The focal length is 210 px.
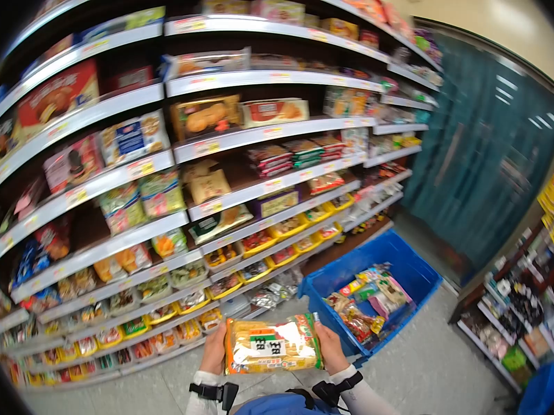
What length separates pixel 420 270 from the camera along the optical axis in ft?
2.79

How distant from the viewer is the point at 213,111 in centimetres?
49.3

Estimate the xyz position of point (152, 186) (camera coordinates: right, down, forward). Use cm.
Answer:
(-37.5, -6.4, 55.7)

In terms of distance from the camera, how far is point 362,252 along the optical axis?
952 millimetres

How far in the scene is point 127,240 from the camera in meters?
0.50

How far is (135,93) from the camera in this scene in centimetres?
36.2

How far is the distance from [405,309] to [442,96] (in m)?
1.54

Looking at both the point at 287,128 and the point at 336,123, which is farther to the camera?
the point at 336,123

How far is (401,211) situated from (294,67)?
67.90 inches

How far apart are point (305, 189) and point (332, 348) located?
2.218ft

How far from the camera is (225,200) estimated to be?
0.66m

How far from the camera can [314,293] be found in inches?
28.98

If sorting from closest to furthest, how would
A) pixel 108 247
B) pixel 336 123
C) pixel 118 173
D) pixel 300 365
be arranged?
pixel 300 365, pixel 118 173, pixel 108 247, pixel 336 123

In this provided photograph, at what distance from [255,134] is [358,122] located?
0.49m

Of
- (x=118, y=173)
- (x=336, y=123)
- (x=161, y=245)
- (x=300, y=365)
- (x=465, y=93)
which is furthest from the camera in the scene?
(x=465, y=93)

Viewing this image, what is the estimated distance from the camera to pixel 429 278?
31.04 inches

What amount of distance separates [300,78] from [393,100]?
0.63 m

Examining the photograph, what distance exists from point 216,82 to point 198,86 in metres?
0.05

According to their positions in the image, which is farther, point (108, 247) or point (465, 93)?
point (465, 93)

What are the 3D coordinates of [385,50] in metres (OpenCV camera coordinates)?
(0.494, -0.752, 0.694)

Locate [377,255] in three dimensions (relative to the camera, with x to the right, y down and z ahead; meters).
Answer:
(0.553, 0.265, 1.061)

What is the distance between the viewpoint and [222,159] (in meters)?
0.81

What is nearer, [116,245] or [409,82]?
[116,245]
